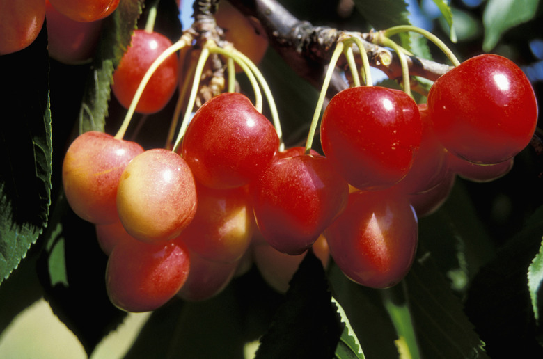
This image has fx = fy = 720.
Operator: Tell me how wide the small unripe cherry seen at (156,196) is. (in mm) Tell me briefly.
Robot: Width-wise, the small unripe cherry seen at (156,196) comes in at 18 mm.
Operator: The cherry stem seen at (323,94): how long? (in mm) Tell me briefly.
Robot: Taking its longest dimension, the cherry stem seen at (323,94) measures about 28 mm.
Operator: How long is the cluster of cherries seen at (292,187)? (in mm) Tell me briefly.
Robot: The estimate for the length of the cluster of cherries seen at (292,187) is 103 mm.
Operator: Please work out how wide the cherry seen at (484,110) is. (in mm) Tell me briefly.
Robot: A grasp on the cherry seen at (484,110) requires a jaw opening of about 23 mm.
